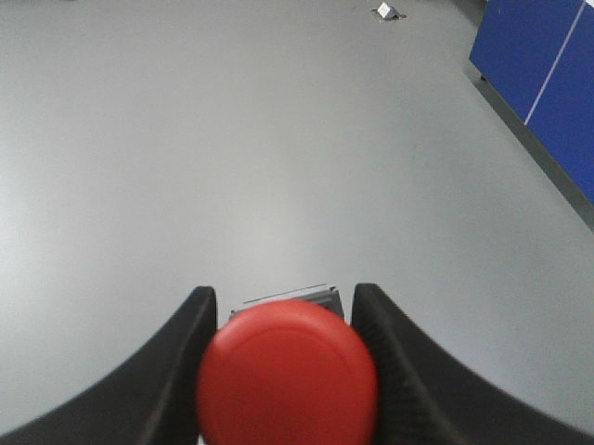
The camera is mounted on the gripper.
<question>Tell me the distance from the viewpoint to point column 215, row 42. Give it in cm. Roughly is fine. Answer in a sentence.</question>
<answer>Point column 215, row 42 is at a depth of 208 cm.</answer>
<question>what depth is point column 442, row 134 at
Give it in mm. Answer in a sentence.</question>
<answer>In this image, the depth of point column 442, row 134 is roughly 2258 mm.</answer>
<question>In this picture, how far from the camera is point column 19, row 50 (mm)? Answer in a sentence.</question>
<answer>The range from the camera to point column 19, row 50 is 2111 mm.</answer>
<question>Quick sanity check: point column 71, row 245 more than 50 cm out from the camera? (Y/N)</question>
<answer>Y</answer>
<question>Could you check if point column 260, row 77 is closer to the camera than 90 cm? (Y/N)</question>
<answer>N</answer>
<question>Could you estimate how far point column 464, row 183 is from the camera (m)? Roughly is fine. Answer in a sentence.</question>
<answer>Looking through the camera, point column 464, row 183 is about 1.89 m away.</answer>
